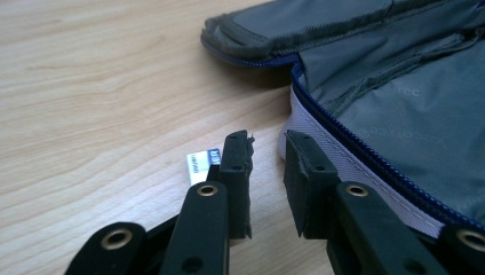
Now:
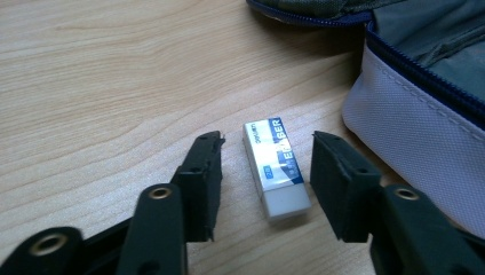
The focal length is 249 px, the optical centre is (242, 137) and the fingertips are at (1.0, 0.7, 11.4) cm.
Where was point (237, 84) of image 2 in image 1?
[188, 117]
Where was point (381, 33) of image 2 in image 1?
[308, 72]
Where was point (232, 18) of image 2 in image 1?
[190, 56]
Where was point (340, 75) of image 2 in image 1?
[281, 106]
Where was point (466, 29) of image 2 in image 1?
[390, 63]
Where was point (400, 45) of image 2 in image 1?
[330, 80]
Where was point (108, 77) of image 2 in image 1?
[71, 113]
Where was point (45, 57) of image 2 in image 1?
[14, 96]
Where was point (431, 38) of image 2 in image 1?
[358, 73]
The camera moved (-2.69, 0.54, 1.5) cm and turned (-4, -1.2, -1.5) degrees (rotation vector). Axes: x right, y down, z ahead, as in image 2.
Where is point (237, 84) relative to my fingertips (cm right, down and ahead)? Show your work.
In image 1: (188, 117)
Lens distortion: small
Without the rotation = (188, 117) rotated by (4, 1.2, 1.5) degrees = (194, 98)
Disparity in x = 194 - 237 = -43 px
Pixels from centre = 194 - 242 = -48 px
Depth = (focal length * move right - pixels from centre * move ahead) / disparity = (249 * (-2.69) - (-48) * 1.5) / (-43) = (-669.81 - (-72)) / (-43) = -597.81 / (-43) = 13.9 cm
Right of the camera = (x - centre x) * depth / focal length = (237 - 242) * 13.9 / 249 = -0.3 cm
Down from the camera = (y - centre y) * depth / focal length = (84 - 137) * 13.9 / 249 = -3.0 cm
From the fingertips = (right, down, depth) - fingertips = (-0.3, -3.0, 13.9) - (1.0, 0.7, 11.4) = (-1.3, -3.7, 2.5) cm
Between the fingers? no
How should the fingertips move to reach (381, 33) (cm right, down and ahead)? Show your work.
In image 1: (308, 72)
Lens distortion: small
Without the rotation = (308, 72) rotated by (4, 1.2, 1.5) degrees = (317, 54)
Disparity in x = 317 - 381 = -64 px
Pixels from centre = 317 - 242 = 75 px
Depth = (focal length * move right - pixels from centre * move ahead) / disparity = (249 * (-2.69) - 75 * 1.5) / (-64) = (-669.81 - 112.5) / (-64) = -782.31 / (-64) = 12.2 cm
Right of the camera = (x - centre x) * depth / focal length = (381 - 242) * 12.2 / 249 = 6.8 cm
Down from the camera = (y - centre y) * depth / focal length = (33 - 137) * 12.2 / 249 = -5.1 cm
From the fingertips = (right, down, depth) - fingertips = (6.8, -5.1, 12.2) - (1.0, 0.7, 11.4) = (5.8, -5.8, 0.8) cm
Between the fingers? no
